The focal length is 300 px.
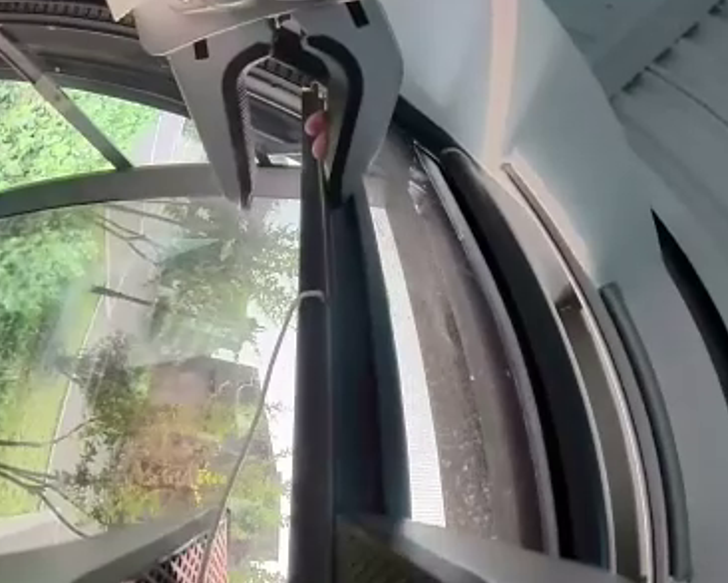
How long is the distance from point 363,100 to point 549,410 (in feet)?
0.82

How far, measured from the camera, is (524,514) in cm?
18.6

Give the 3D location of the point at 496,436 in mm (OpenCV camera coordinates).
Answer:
(114, 112, 232)

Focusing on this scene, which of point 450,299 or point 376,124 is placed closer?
point 376,124

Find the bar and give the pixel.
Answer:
[323,351]

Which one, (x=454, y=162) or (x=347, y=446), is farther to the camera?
(x=454, y=162)

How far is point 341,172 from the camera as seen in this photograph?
0.17 meters

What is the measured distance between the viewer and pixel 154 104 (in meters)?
0.34

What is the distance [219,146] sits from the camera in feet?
0.48

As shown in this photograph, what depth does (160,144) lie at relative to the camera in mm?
378

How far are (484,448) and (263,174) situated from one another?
0.44 metres

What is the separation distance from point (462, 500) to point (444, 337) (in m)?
0.16

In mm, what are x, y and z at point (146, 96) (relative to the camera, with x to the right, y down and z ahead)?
(-270, -288, 328)

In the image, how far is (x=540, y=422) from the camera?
0.22 meters

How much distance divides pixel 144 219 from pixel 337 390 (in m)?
0.43

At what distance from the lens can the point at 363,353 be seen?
0.455 feet

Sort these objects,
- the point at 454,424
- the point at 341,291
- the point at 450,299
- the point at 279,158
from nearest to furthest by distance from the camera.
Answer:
the point at 341,291 → the point at 454,424 → the point at 450,299 → the point at 279,158

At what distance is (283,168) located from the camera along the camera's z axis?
0.44 metres
